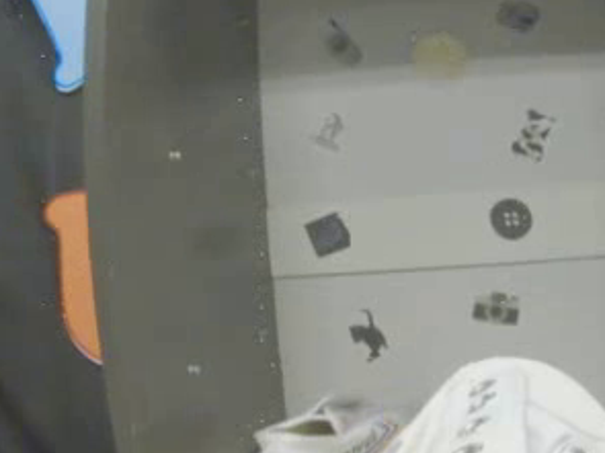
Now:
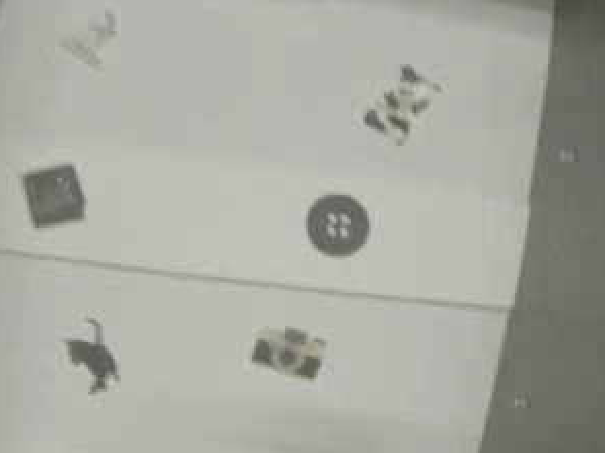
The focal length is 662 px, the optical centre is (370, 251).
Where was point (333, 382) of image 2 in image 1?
[529, 323]
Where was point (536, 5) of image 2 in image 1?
[602, 48]
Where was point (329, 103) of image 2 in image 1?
[486, 143]
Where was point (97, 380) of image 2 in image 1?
[373, 351]
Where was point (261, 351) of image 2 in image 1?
[478, 311]
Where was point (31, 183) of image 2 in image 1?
[311, 229]
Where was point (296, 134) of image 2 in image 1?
[470, 167]
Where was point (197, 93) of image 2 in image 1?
[405, 154]
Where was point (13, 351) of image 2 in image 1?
[314, 341]
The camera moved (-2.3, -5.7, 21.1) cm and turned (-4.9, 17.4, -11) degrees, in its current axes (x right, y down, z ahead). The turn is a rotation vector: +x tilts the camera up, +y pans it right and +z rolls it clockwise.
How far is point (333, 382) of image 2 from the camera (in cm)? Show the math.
Same point in image 1: (529, 323)
Lens distortion: too large to triangulate
Depth ≈ 39.1 cm
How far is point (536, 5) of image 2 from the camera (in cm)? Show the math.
Same point in image 1: (602, 48)
Lens distortion: too large to triangulate
Depth ≈ 38.3 cm
